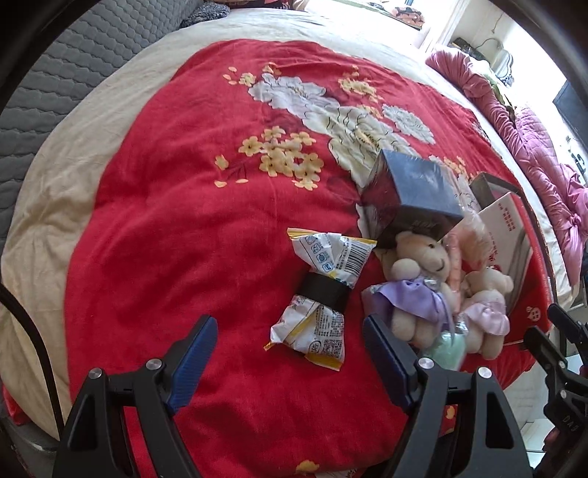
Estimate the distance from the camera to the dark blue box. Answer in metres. 0.162 m.
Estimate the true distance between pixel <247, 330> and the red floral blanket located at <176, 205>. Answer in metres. 0.118 m.
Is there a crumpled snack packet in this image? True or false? True.
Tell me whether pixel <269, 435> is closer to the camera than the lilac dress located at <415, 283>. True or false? True.
